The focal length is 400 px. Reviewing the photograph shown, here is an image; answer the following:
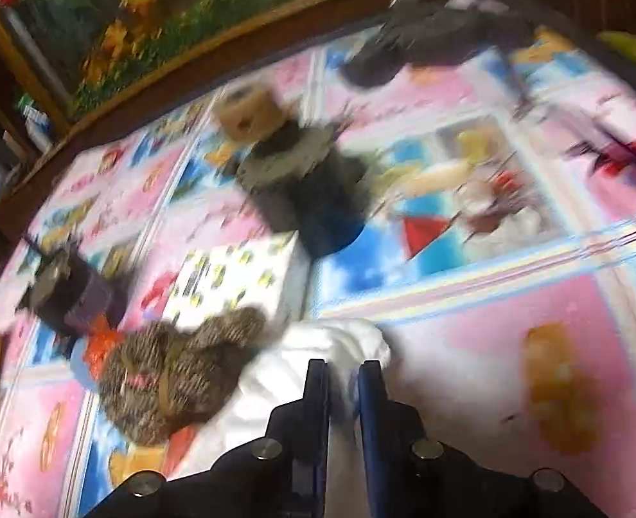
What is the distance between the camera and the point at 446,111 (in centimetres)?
26.8

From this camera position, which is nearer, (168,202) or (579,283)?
(579,283)

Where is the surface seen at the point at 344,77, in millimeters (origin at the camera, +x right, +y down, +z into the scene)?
(25, -182, 366)

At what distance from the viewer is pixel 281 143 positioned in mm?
204

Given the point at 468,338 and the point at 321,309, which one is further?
the point at 321,309

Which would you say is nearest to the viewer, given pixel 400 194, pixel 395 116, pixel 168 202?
pixel 400 194

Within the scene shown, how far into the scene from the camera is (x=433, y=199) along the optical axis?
0.213 meters

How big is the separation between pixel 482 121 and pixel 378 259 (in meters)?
0.132

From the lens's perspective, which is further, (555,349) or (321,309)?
(321,309)

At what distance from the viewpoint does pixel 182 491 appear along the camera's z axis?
2.60 inches

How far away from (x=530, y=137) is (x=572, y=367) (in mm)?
152

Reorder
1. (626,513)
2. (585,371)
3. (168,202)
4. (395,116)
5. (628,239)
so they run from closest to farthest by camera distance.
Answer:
(626,513) → (585,371) → (628,239) → (395,116) → (168,202)

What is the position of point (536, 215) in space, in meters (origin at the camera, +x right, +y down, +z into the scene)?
(0.109, -0.022, 0.175)

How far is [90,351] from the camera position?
19.5cm

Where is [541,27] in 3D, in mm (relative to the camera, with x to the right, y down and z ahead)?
(219, -233, 297)

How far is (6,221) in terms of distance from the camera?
1.368 metres

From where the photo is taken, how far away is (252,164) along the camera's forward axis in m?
0.206

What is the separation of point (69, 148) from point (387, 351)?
62.96 inches

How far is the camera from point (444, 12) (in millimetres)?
334

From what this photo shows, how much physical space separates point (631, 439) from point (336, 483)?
0.104m

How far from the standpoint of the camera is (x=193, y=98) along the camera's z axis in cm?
57.7

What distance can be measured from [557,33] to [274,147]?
0.316 metres

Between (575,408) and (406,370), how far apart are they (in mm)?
71
